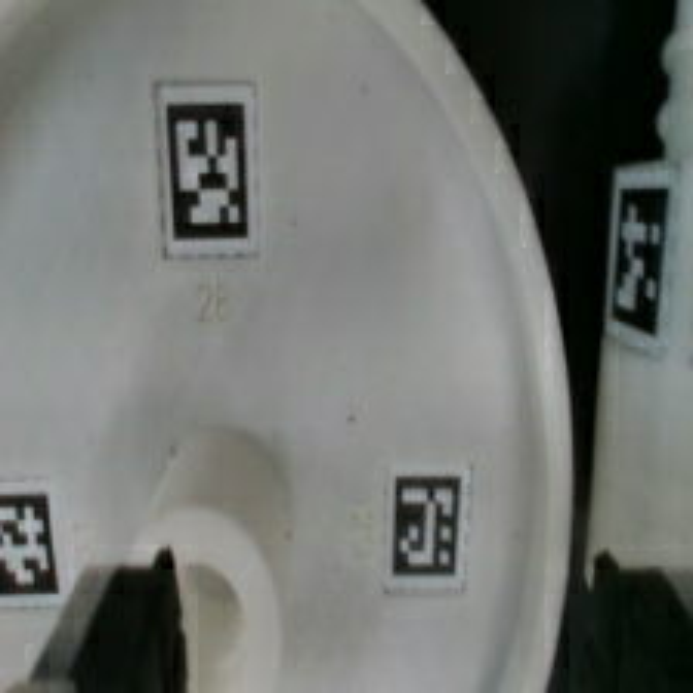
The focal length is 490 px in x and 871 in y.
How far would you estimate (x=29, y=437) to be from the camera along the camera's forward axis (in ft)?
0.475

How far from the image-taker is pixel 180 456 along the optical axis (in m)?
0.146

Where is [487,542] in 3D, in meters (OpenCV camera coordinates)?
(0.043, 0.036, 0.153)

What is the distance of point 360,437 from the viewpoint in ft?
0.486

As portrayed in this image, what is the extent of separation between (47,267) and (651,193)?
0.519 feet

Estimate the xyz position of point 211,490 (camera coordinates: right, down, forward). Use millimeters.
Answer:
(-39, 23, 136)

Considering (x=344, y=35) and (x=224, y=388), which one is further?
(x=224, y=388)

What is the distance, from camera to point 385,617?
16.1 centimetres

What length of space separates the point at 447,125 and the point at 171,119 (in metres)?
0.072

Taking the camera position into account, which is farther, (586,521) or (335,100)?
(586,521)

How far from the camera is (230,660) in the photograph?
14.7cm

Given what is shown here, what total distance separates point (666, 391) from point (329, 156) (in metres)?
0.089

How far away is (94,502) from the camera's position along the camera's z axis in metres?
0.149

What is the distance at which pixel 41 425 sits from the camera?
0.144 metres

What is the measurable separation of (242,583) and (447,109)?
88mm

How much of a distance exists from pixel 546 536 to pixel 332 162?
0.086m

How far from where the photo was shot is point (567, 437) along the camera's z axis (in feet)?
0.447

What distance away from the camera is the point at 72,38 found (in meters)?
0.125

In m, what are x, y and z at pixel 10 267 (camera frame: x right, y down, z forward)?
(-0.094, -0.011, 0.135)

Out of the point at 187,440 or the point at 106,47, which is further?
the point at 187,440

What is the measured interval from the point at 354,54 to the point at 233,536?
7.7 centimetres
